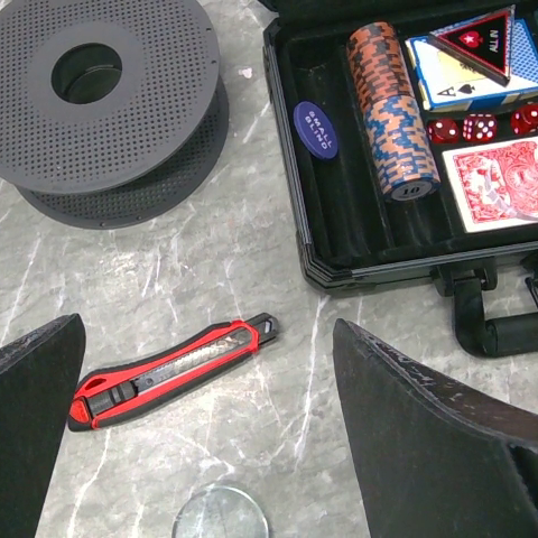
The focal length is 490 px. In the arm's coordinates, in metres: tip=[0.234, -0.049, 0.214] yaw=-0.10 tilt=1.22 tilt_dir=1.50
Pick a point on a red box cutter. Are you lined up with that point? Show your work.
Red box cutter: at (173, 368)
Where the gripper would land, going straight down: (243, 390)
Error right in the image ≈ -0.048 m
Error up in the image ≈ 0.014 m
Image right, in the arm's axes = (cos(yaw), sin(yaw)) = (cos(-0.10), sin(-0.10)) = (0.995, -0.100)
Image up, in the arm's axes = (-sin(yaw), cos(yaw)) = (0.100, 0.995)
Move = error right × image right + error up × image up = -0.048 × (0.995, -0.100) + 0.014 × (0.100, 0.995) = (-0.046, 0.019) m
Target = tip + move = (0.234, -0.049) + (-0.046, 0.019) = (0.188, -0.030) m
Length of the move = √((-0.046)² + 0.019²) = 0.050 m
Lined up (within 0.02 m)? 0.050 ≥ 0.02, so no
